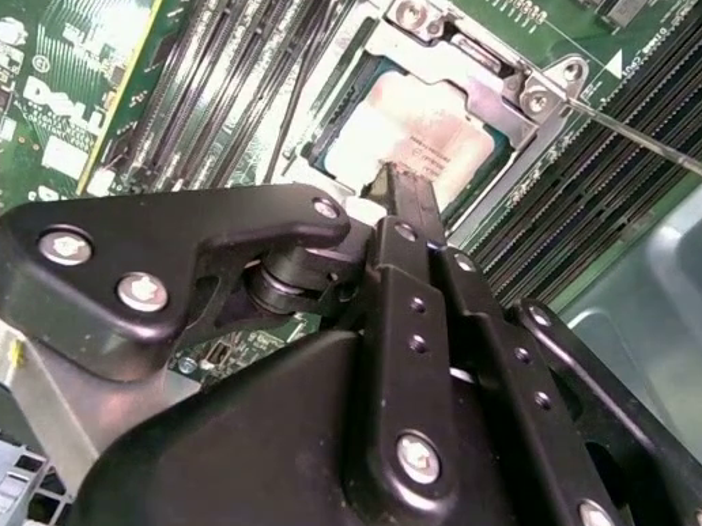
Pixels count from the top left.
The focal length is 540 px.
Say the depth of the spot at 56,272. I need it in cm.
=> about 6.8 centimetres
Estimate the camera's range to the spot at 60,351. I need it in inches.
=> about 2.8 inches
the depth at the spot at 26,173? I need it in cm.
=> about 18.9 centimetres
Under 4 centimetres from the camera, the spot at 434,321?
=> no
